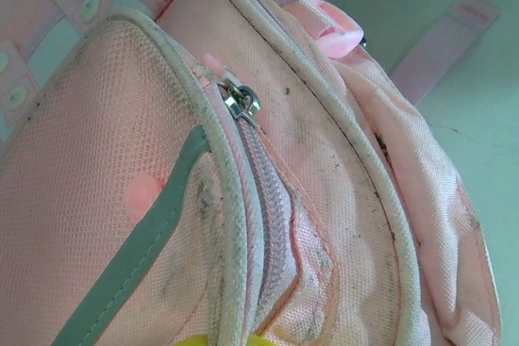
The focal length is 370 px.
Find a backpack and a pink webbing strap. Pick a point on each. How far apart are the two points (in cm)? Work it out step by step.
Backpack: pixel (276, 225), depth: about 9.4 cm
Pink webbing strap: pixel (472, 15), depth: about 24.0 cm
Difference in the image plane: about 20.3 cm
Depth difference = 24.0 - 9.4 = 14.6 cm
Distance = sqrt(difference in the image plane^2 + depth difference^2) = sqrt(20.3^2 + 14.6^2) = 25.0 cm
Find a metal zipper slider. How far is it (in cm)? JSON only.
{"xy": [241, 100], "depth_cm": 11.2}
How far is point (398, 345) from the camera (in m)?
0.109
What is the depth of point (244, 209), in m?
0.088
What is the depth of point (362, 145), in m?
0.125
